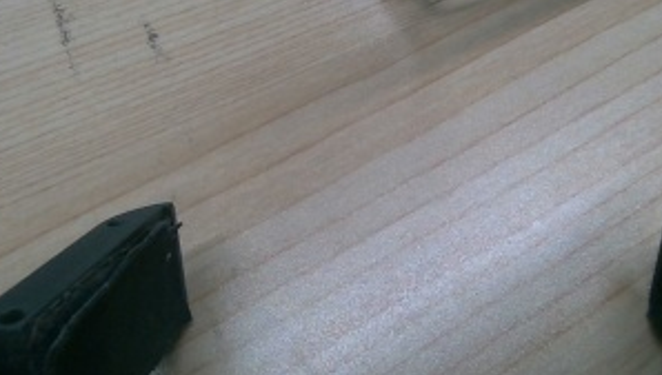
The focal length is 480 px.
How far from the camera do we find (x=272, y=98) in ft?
0.406

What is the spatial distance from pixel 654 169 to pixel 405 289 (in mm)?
66

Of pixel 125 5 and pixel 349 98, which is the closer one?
pixel 349 98

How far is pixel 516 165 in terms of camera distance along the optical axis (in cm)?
11.0

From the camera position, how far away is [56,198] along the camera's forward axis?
0.375 feet

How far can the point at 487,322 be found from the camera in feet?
0.310

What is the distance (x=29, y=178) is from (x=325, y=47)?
0.257 ft

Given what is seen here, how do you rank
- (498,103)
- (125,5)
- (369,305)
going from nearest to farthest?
(369,305) → (498,103) → (125,5)

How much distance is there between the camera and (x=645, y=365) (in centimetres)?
8.8

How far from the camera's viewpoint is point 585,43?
12.6 cm

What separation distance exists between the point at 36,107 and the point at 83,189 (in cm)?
2.9

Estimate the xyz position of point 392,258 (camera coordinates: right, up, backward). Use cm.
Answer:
(1.3, -1.5, -10.2)

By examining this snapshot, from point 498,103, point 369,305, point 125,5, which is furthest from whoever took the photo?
point 125,5

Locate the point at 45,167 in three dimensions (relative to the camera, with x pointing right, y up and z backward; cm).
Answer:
(-6.7, 0.5, -11.8)

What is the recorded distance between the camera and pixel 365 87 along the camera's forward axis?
12.3 centimetres

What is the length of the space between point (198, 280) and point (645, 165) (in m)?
0.104

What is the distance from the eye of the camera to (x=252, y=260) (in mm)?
104

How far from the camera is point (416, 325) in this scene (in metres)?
0.095

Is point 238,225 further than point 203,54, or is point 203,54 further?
point 203,54

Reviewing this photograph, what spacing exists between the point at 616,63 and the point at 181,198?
0.378ft

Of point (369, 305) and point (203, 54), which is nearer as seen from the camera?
point (369, 305)

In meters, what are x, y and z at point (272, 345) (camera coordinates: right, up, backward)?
(-0.011, -0.031, -0.096)

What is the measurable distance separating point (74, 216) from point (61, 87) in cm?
3.9
